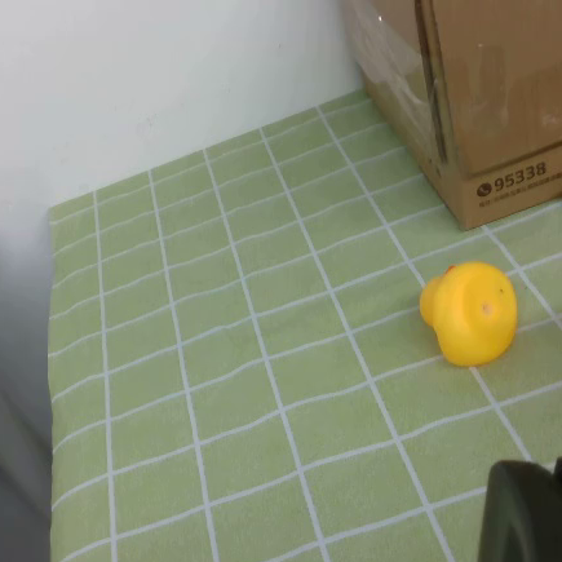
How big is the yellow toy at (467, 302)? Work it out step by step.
Real size: about 5.0 cm
Edges: (448, 267), (498, 358)
Size in pixels = sqrt((498 - 448)^2 + (358 - 267)^2) = 104 px
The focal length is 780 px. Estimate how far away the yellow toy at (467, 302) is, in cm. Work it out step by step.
Depth = focal length * real size / size in pixels = 780 * 5.0 / 104 = 37.5 cm
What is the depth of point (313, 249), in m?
0.481
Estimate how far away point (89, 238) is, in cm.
57.5
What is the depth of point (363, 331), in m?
0.416
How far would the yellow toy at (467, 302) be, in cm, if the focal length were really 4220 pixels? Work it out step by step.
Depth = focal length * real size / size in pixels = 4220 * 5.0 / 104 = 202.9 cm
